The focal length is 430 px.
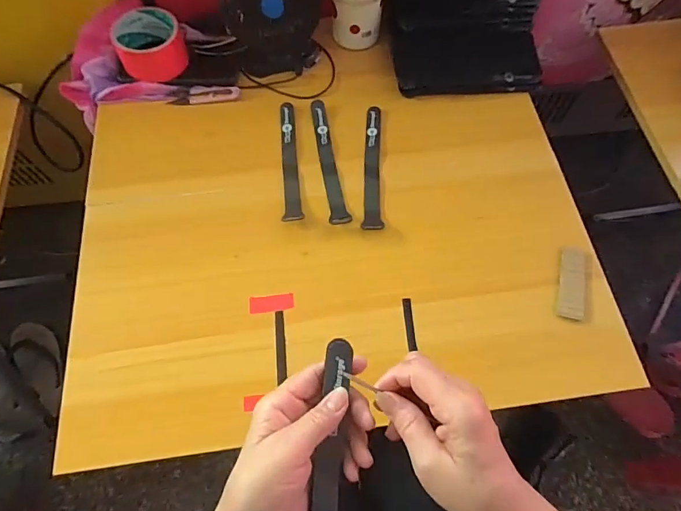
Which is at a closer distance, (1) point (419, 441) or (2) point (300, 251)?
(1) point (419, 441)

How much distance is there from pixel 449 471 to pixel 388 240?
0.277m

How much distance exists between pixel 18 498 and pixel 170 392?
0.721m

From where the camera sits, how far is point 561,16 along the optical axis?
28.28 inches

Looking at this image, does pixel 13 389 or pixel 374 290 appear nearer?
pixel 374 290

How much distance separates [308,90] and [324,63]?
2.25 inches

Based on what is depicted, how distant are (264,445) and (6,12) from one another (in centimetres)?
96.0

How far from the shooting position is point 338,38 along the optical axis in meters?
0.624

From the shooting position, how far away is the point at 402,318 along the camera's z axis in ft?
1.545

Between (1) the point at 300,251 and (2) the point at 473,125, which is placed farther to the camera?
(2) the point at 473,125

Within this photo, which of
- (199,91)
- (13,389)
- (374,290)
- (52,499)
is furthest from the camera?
(13,389)

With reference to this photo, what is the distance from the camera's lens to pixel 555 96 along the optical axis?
1.050 metres

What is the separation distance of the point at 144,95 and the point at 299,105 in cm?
22.1

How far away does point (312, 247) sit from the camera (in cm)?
50.2

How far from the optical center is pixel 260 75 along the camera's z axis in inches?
24.62

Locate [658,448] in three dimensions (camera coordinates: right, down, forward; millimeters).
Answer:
(685, 416, 925)

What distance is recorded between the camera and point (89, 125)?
614mm

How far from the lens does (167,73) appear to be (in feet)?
1.978

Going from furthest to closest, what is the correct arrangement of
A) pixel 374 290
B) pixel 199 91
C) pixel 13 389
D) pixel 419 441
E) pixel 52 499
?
pixel 13 389 > pixel 52 499 > pixel 199 91 > pixel 374 290 > pixel 419 441

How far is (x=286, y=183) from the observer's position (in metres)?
0.544

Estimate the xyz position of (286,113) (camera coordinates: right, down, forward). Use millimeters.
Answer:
(-73, -193, 588)

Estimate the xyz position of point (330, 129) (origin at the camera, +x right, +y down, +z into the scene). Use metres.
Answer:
(-0.013, -0.168, 0.576)

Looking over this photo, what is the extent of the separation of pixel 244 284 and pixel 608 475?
908 millimetres
